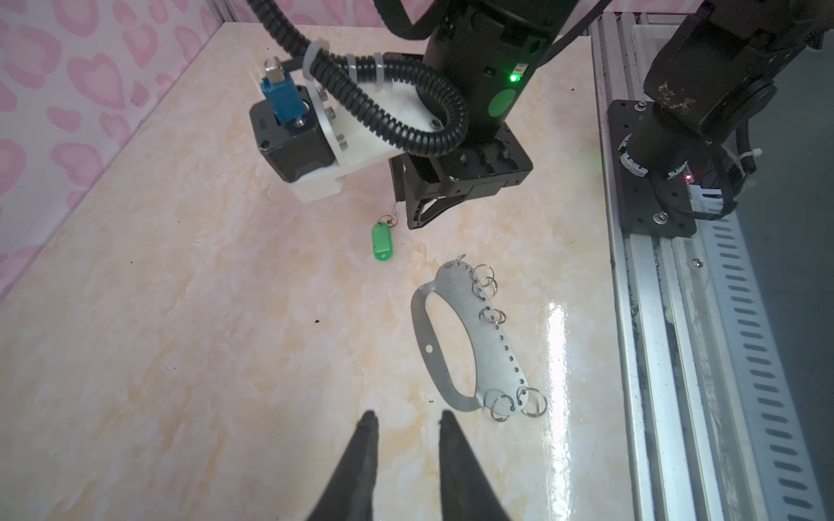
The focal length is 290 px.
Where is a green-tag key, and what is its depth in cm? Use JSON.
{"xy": [382, 241], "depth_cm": 34.4}
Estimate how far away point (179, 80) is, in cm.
52.9
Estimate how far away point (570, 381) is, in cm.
27.0
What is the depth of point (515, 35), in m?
0.127
